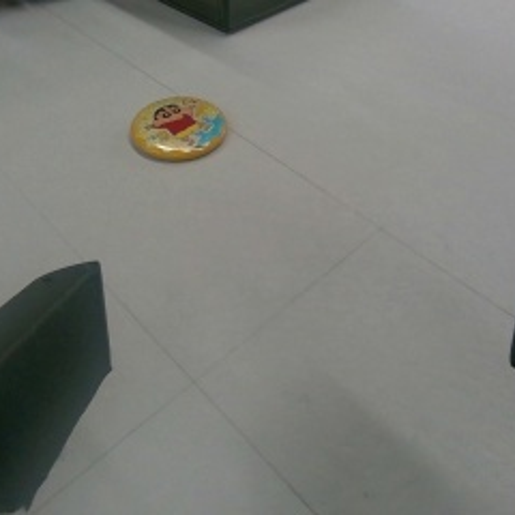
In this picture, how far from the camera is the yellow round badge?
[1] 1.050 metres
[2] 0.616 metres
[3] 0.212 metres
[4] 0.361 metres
[3] 0.212 metres
